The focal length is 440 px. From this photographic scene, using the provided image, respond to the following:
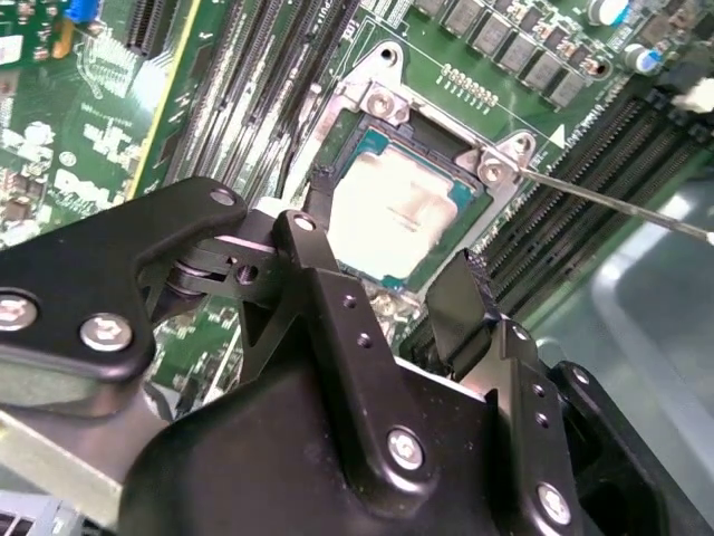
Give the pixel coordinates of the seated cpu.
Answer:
(407, 213)

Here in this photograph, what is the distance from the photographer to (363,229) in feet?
0.545

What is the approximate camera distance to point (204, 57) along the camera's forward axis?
0.435ft

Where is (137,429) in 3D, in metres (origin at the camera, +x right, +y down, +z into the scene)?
(-0.030, 0.023, 0.061)

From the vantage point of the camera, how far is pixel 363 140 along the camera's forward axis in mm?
150

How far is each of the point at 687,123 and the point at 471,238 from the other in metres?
0.078

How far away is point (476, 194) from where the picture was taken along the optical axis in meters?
0.162

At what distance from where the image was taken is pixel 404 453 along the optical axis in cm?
6.1

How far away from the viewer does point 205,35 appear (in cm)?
12.2

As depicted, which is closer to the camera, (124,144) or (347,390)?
(347,390)

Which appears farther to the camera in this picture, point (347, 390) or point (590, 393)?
point (590, 393)

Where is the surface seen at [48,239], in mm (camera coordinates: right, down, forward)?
(-48, -4, 68)

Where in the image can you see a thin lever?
(613, 204)

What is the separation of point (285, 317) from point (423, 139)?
8.9cm

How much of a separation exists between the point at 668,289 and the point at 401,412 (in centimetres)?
13.8

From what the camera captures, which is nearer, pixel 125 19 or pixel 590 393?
pixel 590 393

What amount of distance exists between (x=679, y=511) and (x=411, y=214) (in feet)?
0.363

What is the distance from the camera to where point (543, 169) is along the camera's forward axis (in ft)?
0.529

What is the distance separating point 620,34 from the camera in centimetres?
13.6
